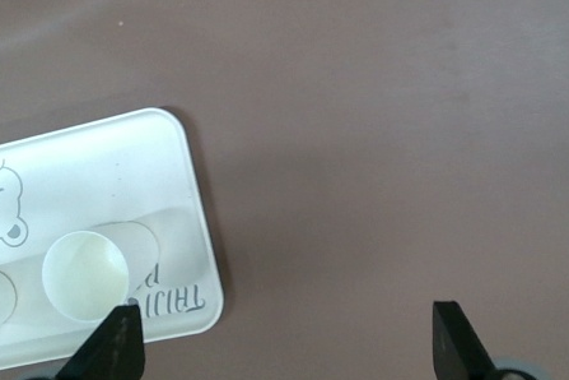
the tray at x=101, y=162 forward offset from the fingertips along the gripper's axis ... 32 centimetres
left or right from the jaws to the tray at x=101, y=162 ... Left
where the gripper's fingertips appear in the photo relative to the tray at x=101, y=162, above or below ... Below
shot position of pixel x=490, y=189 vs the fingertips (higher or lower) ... Higher
